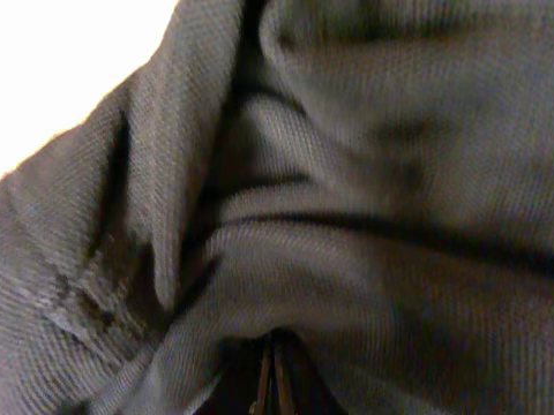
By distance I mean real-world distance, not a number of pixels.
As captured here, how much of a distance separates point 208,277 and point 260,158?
0.108 feet

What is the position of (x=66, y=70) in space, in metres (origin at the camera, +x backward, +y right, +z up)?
(-0.090, -0.051, 0.033)

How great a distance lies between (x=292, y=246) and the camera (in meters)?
0.089

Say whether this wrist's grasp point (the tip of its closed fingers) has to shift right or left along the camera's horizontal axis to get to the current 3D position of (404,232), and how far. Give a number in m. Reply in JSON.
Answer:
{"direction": "right", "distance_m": 0.031}

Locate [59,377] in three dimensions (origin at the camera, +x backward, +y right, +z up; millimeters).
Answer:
(-97, -57, -45)

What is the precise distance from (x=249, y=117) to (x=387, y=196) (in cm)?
3.7

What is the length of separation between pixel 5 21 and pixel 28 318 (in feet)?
0.247

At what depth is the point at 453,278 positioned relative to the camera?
83 millimetres

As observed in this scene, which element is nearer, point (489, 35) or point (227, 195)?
point (489, 35)

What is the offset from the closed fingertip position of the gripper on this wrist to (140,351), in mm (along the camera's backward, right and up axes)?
(-5, -35, -4)

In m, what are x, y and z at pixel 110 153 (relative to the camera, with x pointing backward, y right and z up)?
(-0.092, -0.041, 0.013)

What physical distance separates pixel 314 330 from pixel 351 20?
7.0cm

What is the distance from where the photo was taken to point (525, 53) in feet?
0.242

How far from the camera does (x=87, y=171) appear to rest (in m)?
0.092

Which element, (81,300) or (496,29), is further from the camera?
(81,300)

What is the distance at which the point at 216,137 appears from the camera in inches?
3.62

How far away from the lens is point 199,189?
0.305ft

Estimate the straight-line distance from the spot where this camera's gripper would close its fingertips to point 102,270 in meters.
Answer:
0.047

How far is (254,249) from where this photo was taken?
91 mm

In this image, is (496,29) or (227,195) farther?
(227,195)

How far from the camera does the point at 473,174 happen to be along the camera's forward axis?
8.1cm

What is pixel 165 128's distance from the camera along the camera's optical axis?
8.7 cm

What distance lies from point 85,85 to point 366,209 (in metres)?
0.074

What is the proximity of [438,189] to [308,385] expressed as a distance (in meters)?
0.050
